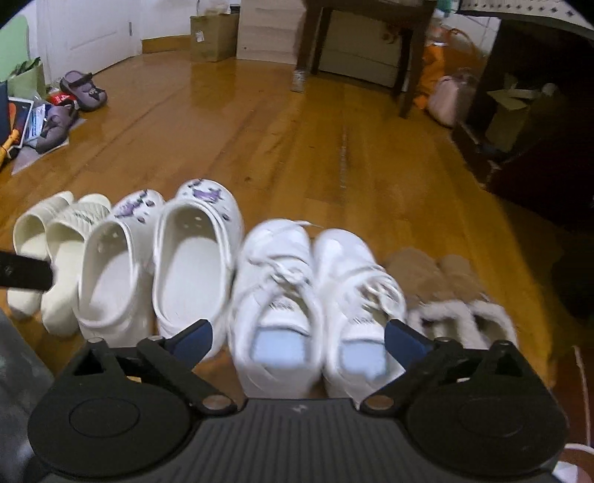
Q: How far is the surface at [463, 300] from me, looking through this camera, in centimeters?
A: 29 centimeters
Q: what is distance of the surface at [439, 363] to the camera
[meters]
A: 0.07 meters
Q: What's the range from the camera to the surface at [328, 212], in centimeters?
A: 49 centimeters
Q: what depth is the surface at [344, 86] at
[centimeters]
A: 105 centimeters
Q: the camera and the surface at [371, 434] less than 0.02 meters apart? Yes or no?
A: no
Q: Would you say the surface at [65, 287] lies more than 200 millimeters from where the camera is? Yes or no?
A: yes
